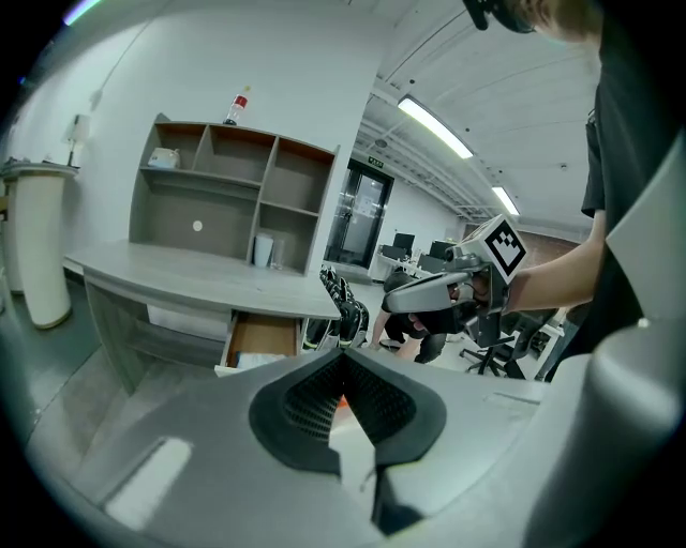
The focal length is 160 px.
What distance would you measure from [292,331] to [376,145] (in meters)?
2.95

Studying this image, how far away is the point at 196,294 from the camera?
0.32 m

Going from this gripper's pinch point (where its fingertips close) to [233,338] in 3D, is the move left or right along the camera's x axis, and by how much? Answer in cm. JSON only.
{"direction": "left", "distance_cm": 30.5}

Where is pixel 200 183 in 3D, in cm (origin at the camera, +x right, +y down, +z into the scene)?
(-64.9, -40.2, 54.7)

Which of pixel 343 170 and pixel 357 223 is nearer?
pixel 343 170

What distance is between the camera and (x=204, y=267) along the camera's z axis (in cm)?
48.1

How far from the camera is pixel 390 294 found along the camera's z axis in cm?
18.7

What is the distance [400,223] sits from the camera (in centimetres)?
390.0

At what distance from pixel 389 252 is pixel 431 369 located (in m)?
3.57

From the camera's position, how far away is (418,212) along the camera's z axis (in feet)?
13.02

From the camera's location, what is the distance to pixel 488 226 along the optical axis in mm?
154

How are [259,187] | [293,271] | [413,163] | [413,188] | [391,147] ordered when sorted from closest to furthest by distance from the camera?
[259,187] < [293,271] < [391,147] < [413,163] < [413,188]

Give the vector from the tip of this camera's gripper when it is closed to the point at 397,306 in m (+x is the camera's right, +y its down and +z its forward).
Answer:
(0.055, -0.012, 0.068)

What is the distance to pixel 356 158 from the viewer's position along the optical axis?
3.17 metres

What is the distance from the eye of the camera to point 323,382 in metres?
0.08

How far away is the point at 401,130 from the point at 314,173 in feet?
8.13

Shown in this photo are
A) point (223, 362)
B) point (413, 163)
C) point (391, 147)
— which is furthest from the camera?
point (413, 163)

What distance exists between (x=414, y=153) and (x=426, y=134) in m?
0.52

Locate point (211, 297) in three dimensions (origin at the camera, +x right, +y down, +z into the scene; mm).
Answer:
(-325, 65, 336)

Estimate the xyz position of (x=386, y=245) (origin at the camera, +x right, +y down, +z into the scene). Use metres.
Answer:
(1.001, -0.577, 3.593)

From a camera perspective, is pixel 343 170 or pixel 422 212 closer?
pixel 343 170

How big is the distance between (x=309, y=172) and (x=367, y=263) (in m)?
3.43

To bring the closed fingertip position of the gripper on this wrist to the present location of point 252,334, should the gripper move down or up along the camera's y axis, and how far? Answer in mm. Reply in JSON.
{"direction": "down", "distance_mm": 141}

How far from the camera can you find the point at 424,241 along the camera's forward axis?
423.7cm

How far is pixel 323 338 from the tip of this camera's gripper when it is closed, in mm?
1171

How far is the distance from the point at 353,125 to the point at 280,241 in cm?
72.9

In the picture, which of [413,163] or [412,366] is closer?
[412,366]
